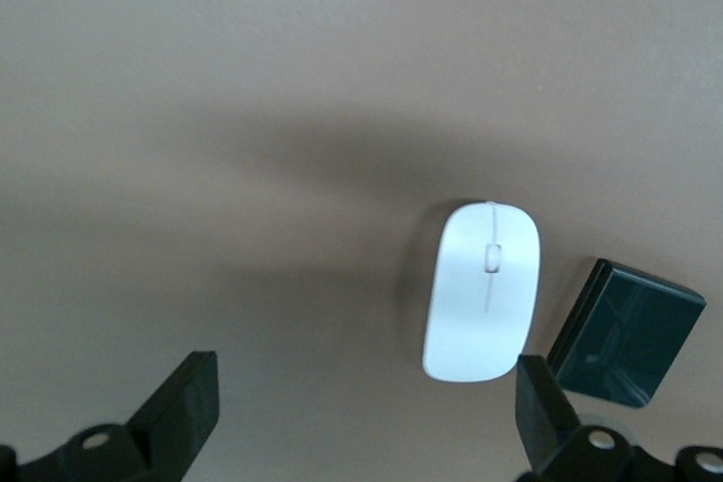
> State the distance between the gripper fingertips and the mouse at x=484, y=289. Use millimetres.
115 millimetres
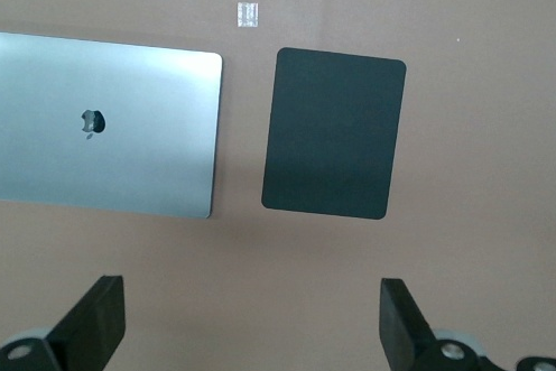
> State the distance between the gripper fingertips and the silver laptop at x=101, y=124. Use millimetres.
437 millimetres
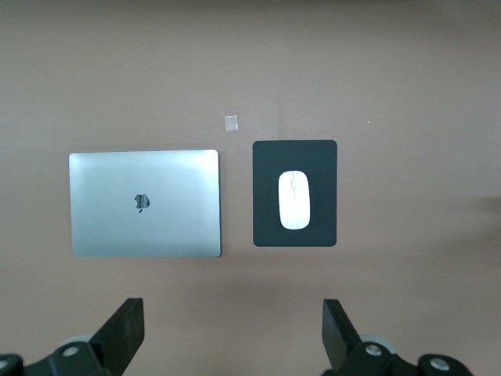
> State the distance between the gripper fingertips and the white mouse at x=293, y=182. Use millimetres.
438 millimetres
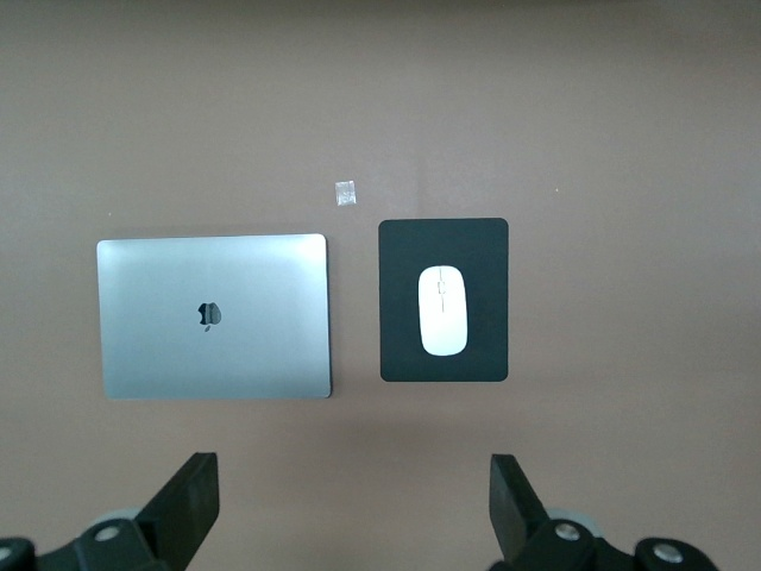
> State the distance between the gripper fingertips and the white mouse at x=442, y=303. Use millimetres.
426 millimetres
